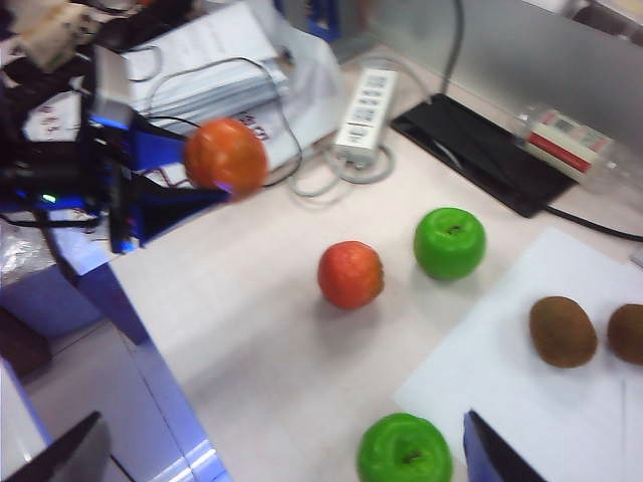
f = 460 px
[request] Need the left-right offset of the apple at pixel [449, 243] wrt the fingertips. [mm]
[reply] right 132 millimetres
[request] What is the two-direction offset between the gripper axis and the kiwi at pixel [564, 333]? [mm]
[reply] right 228 millimetres and down 223 millimetres
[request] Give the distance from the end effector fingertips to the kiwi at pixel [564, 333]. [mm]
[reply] 416 millimetres
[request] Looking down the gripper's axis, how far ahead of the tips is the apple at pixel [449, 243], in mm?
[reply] 354 millimetres
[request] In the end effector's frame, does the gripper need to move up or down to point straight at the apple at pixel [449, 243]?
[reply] down
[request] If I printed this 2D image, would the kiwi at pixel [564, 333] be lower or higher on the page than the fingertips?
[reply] higher
